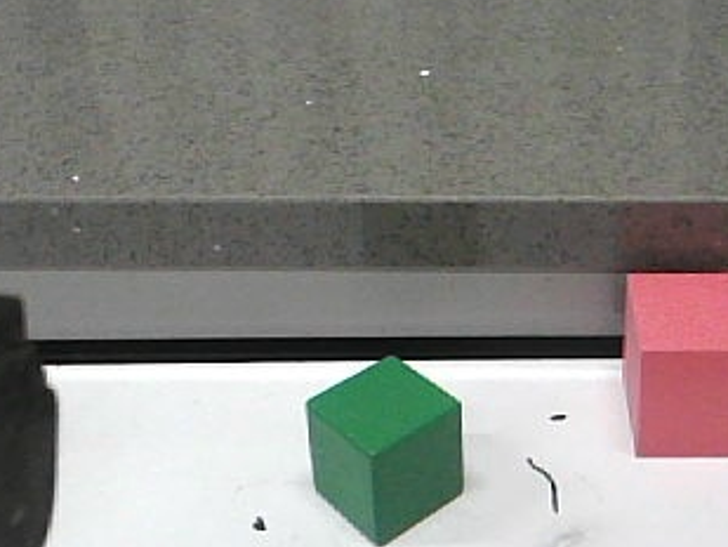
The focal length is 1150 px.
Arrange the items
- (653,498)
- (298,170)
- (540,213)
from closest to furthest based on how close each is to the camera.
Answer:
(653,498) → (540,213) → (298,170)

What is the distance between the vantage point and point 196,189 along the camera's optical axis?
57.1cm

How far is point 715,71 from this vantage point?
65.2 centimetres

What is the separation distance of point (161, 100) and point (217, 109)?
0.04m

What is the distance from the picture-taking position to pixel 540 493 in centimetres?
51.4

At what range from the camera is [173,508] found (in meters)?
0.53

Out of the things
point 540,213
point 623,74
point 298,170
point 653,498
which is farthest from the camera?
point 623,74

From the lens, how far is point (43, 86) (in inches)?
26.96

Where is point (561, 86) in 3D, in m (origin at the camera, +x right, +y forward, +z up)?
(0.112, 0.645, 0.106)

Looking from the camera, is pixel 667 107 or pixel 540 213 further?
pixel 667 107

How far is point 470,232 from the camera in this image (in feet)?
1.82

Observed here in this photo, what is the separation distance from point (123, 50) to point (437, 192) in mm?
268

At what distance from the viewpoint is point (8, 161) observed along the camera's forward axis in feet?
1.99

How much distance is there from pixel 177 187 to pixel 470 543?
0.714 ft

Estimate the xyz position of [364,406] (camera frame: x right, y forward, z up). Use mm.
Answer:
(1, 497, -55)

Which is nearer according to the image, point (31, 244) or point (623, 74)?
point (31, 244)

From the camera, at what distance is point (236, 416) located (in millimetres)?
574

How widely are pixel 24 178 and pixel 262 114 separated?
125mm

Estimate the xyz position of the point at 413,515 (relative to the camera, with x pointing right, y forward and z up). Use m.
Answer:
(0.022, 0.503, -0.100)

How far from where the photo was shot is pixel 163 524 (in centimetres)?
52.0

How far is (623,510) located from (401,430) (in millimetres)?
104

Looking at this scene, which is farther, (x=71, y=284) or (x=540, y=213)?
(x=71, y=284)

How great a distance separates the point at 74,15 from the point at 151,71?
12.3 cm
